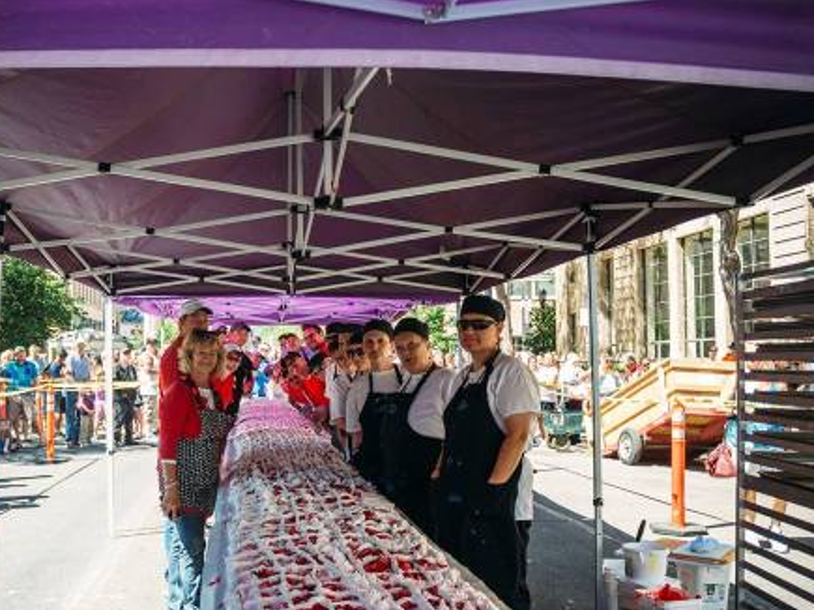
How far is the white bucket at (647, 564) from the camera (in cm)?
512.5
